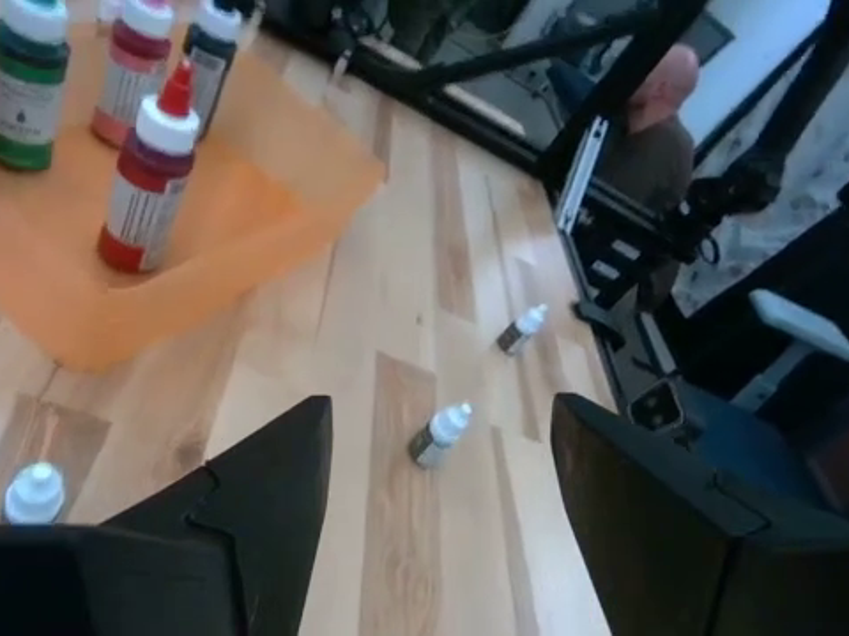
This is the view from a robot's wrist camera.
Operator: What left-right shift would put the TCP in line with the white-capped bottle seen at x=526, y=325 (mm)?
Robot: Should be 93 mm to the right.
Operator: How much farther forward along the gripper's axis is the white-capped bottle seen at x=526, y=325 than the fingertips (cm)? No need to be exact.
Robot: Roughly 33 cm ahead of the tips.
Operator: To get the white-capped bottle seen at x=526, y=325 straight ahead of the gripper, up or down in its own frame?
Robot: Shift down.
